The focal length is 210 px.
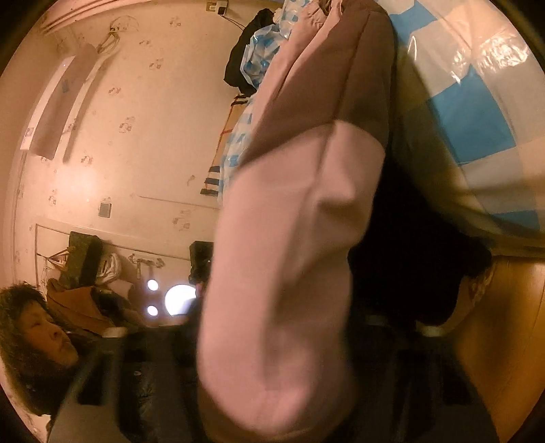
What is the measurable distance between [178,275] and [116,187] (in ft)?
2.26

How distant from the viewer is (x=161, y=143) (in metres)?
1.07

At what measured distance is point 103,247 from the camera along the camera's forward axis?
0.99m

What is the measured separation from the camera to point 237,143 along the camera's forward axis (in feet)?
2.91

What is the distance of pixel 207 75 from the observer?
1.09 m

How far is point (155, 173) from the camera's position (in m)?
1.08

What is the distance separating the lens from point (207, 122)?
113.4cm

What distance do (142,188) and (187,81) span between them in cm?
77.4

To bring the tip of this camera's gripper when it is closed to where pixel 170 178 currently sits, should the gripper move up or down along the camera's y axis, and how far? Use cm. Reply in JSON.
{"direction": "up", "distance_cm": 33.5}

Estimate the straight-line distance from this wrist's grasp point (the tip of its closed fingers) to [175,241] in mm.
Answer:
1182

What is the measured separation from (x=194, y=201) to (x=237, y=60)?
88.4 cm

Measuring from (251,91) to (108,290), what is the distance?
1.40 meters

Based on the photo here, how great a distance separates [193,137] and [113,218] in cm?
71.2

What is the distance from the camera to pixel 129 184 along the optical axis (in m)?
1.04

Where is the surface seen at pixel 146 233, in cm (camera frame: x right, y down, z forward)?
(-76.5, 2.8, 109.7)

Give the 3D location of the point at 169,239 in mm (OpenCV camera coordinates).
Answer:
(-619, 67, 1144)

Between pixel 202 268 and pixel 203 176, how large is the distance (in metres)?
0.69

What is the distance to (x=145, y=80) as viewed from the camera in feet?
3.16

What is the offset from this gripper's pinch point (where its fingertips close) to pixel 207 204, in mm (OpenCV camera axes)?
(-385, -176, 1058)

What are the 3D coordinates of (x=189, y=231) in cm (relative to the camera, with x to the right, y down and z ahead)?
(-49.6, 2.0, 117.4)

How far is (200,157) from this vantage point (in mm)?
1145
